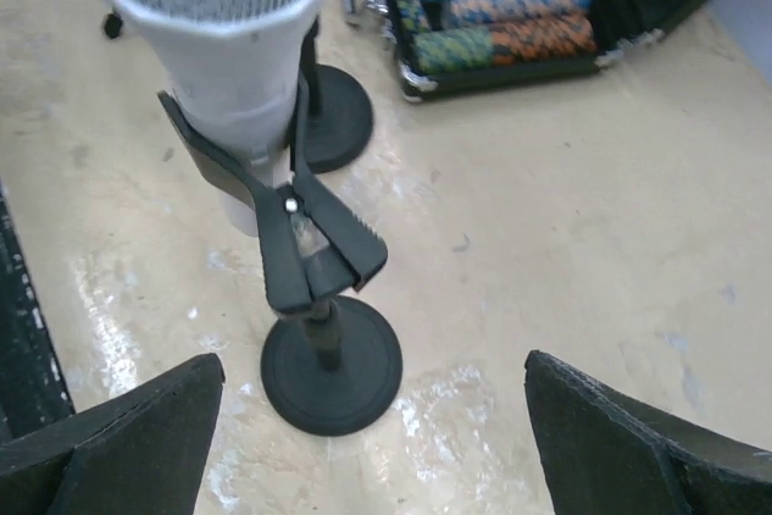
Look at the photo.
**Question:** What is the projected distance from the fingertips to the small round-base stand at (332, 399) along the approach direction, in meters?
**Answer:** 0.136 meters

